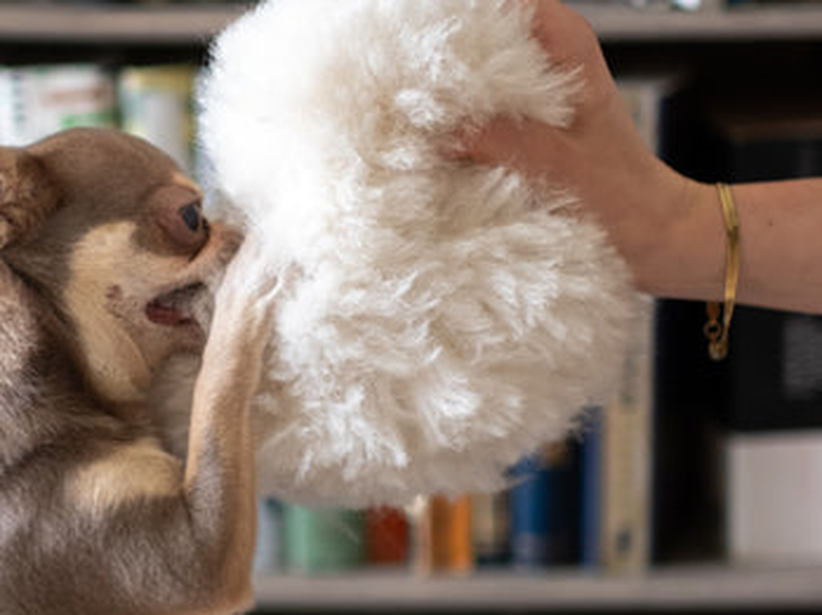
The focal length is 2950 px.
Which one is more distant from the lens: the fluffy white sheepskin toy or the surface at [415, 564]?
Answer: The surface at [415, 564].
Which one is more distant from the lens: the gold bracelet or the surface at [519, 540]?
Answer: The surface at [519, 540].
How far into the scene is the surface at [670, 1], counting from the camera? No need to be exact.
Answer: 1.4 m.
Estimate how far the gold bracelet at [731, 279] lies from the fluffy white sheepskin toy at [403, 232] in the physical scene. No need to be exact.
Answer: 0.2 m.
Say how far the surface at [670, 1] is from the surface at [519, 540]. No need to be exact.
Answer: 0.3 m.
Kindly provide the distance between the surface at [415, 564] and the surface at [111, 97]. No need to be exact.
Answer: 0.3 m.
Estimate how far from the lens the surface at [111, 97] is. No need to be exact.
Answer: 1.4 m.
